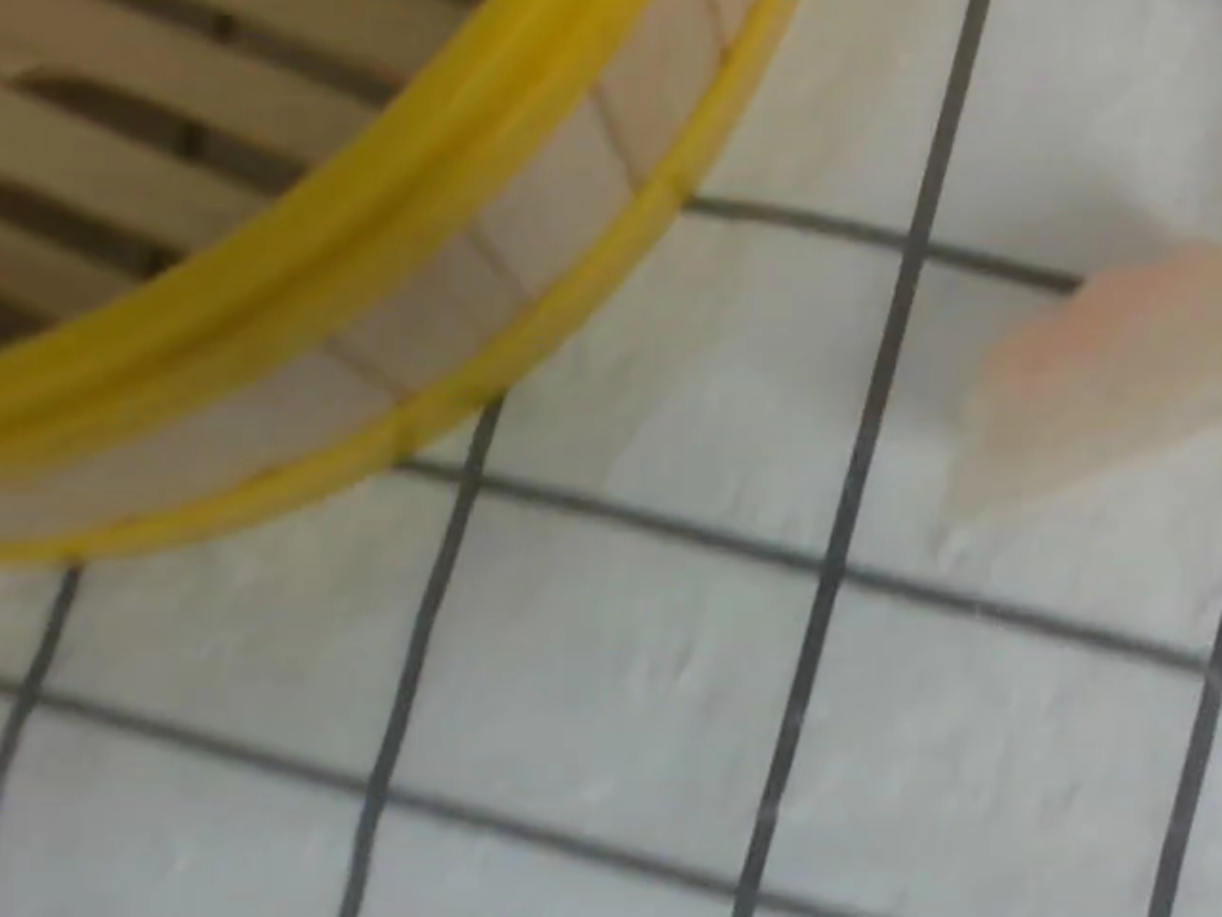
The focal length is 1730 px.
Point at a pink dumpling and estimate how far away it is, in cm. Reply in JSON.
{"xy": [1150, 356], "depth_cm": 19.7}
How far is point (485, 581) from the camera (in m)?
0.225
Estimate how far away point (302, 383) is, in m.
0.186
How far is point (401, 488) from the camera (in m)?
0.227
